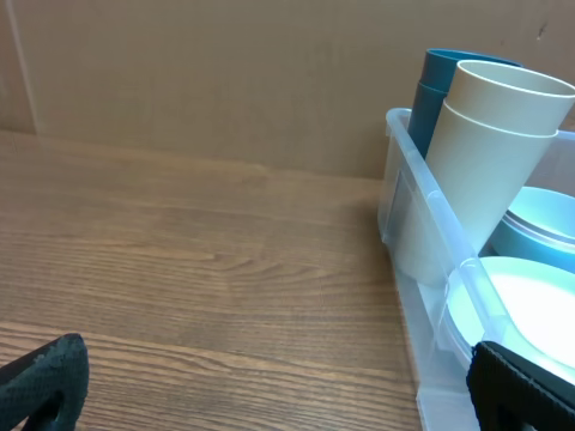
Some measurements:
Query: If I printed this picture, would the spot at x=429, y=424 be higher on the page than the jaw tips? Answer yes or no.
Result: No
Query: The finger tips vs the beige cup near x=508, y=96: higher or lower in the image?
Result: Lower
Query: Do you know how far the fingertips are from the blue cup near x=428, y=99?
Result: 35.9 centimeters
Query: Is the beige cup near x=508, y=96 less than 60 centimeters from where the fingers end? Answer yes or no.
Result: Yes
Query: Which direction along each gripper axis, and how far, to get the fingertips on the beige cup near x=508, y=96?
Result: 16.0 centimeters to the right, 2.9 centimeters up, 21.1 centimeters forward
